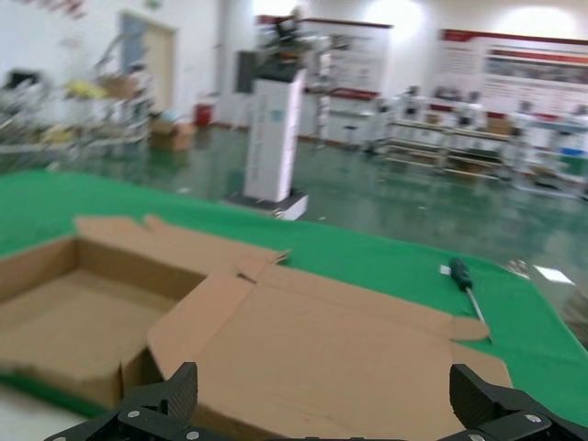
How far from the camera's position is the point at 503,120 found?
547.6cm

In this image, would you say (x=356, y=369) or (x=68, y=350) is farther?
(x=68, y=350)

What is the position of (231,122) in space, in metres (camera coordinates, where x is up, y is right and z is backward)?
(1.937, -1.239, -6.967)

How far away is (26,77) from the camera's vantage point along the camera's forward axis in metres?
4.09

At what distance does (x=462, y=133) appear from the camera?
18.428ft

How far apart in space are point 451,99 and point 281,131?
4268 mm

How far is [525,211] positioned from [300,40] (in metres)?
3.57

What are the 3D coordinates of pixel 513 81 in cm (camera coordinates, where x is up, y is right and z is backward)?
(213.4, 327.7, -537.4)

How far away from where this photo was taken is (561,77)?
5.17 meters

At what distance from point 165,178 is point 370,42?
4.03 metres

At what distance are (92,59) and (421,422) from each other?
6.21 m

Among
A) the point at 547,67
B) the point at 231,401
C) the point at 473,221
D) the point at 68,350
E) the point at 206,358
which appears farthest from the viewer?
the point at 547,67

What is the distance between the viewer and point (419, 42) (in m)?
5.64

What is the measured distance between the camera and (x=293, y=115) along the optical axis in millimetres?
2544

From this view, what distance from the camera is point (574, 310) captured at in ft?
4.84

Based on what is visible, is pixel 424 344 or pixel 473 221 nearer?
pixel 424 344

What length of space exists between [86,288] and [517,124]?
6368 millimetres

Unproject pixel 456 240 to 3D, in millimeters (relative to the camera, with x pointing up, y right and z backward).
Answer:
(-161, 1467, -3286)

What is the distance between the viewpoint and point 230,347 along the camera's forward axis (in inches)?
13.27

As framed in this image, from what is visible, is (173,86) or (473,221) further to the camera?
(173,86)

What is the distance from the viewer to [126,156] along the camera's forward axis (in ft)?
15.57

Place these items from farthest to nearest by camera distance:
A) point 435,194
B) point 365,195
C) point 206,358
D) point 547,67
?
point 547,67 > point 435,194 > point 365,195 > point 206,358

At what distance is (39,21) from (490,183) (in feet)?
21.71
